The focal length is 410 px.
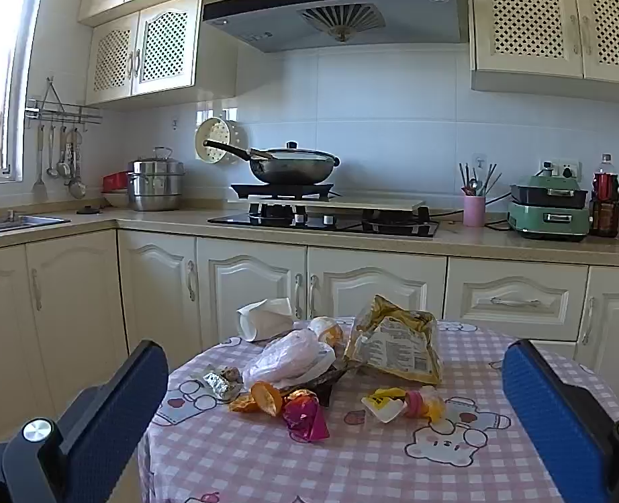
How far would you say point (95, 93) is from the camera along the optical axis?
1852mm

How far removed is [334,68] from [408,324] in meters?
1.462

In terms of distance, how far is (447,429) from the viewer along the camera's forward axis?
400 millimetres

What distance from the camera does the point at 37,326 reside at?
46.84 inches

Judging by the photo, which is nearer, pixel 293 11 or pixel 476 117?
pixel 293 11

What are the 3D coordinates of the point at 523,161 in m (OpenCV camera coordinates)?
(0.850, -0.351, 1.469)

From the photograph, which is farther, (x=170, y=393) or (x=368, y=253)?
(x=368, y=253)

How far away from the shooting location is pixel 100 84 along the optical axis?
1.832 metres

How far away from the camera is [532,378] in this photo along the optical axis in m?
0.097

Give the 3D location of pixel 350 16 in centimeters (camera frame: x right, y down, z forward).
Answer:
(13.8, -84.4, 131.8)

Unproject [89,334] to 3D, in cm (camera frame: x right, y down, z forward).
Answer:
(-85.5, 33.2, 143.0)

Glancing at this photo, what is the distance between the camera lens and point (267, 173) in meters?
1.481

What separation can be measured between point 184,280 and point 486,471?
1282 millimetres

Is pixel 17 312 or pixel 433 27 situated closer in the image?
pixel 17 312

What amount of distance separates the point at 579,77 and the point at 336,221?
0.969 m

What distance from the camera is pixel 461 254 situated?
1.076 m

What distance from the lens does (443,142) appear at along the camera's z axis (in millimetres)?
1578

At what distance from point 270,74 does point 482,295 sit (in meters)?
1.376

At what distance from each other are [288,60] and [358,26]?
0.457 meters

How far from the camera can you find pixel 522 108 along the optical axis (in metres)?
1.436

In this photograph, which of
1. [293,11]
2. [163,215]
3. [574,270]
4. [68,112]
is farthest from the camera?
[68,112]

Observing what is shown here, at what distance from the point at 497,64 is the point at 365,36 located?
0.595 meters

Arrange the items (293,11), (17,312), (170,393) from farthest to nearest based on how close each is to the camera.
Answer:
(293,11) > (17,312) > (170,393)
